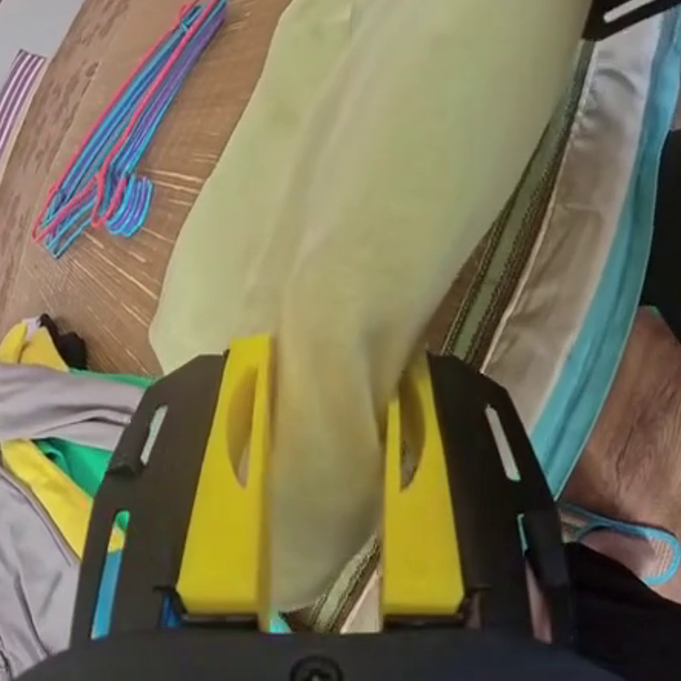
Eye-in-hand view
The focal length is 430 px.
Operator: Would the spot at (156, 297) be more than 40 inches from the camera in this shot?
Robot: no
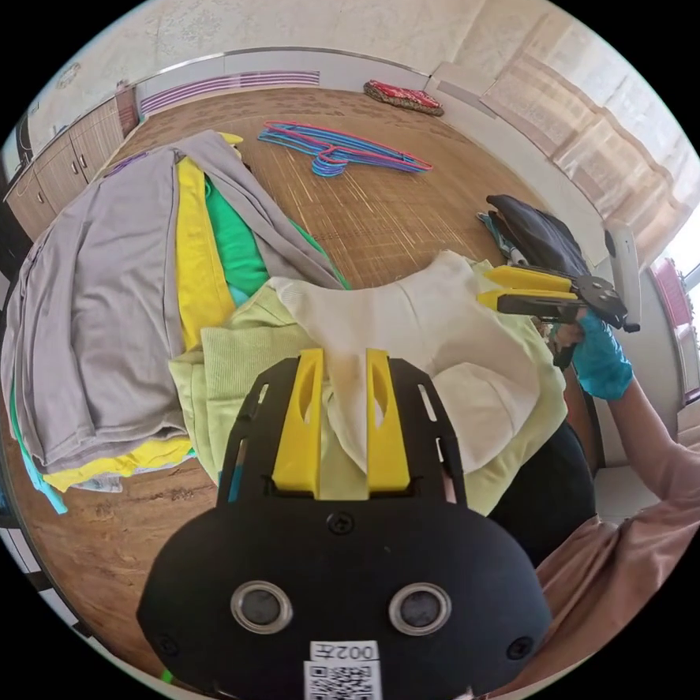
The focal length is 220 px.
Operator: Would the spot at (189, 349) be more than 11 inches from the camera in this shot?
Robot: no
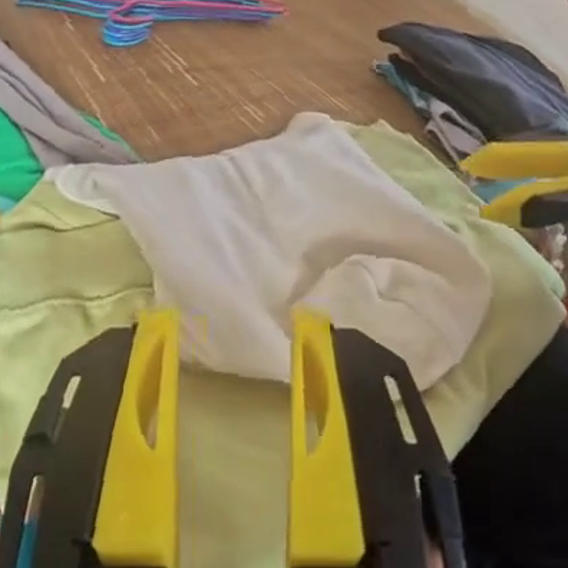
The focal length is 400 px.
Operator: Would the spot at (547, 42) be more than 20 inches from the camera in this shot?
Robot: yes
